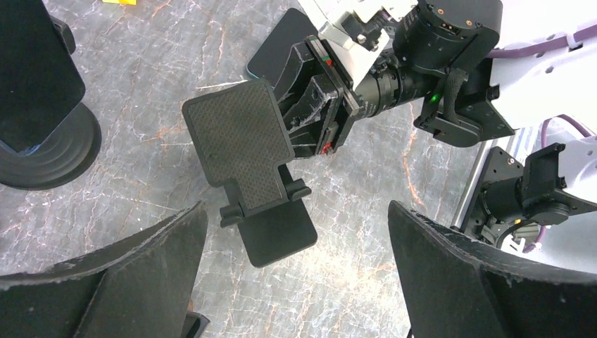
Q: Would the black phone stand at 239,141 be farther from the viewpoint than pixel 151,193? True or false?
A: False
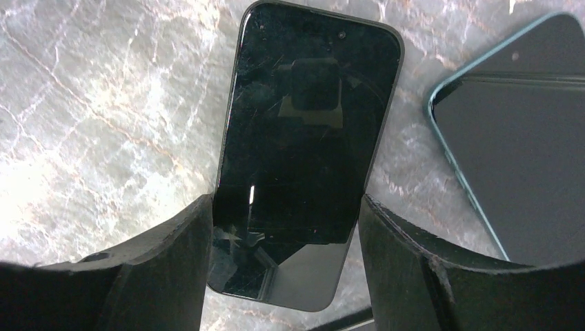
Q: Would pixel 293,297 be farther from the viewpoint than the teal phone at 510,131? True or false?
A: True
